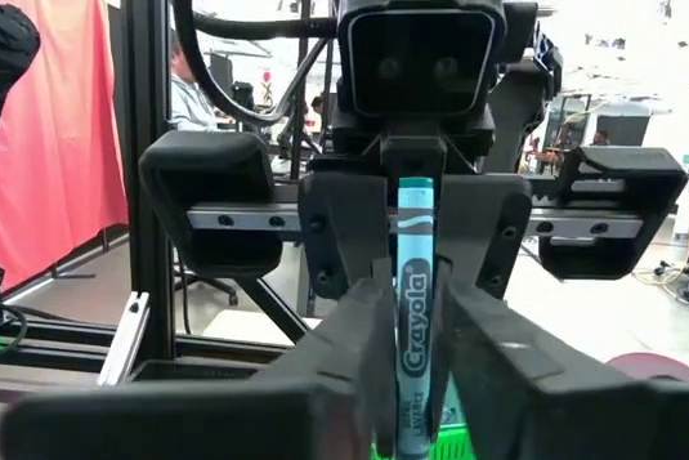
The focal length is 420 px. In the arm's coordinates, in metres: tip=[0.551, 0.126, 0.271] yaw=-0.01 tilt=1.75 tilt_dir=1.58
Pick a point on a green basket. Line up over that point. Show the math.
Green basket: at (455, 442)
Spot straight below the gripper: (408, 301)
Offset right in the image ≈ 0.085 m
Offset up in the image ≈ 0.221 m, ignoring height (the point only appears below the landing spot because of the viewpoint)
Image right, in the arm's axes = (cos(yaw), sin(yaw)) = (cos(-0.01), sin(-0.01)) = (1.000, -0.010)
Image up, in the arm's axes = (-sin(yaw), cos(yaw)) = (0.010, 1.000)
Move = offset right · image right + offset up · image up = 0.085 · (1.000, -0.010) + 0.221 · (0.010, 1.000) = (0.087, 0.220) m
Goal = tip + move = (0.551, 0.126) + (0.087, 0.220) = (0.638, 0.346) m
Length of the move = √(0.087² + 0.220²) = 0.237 m
Lined up before the move (within 0.02 m)? 0.237 ≥ 0.02, so no
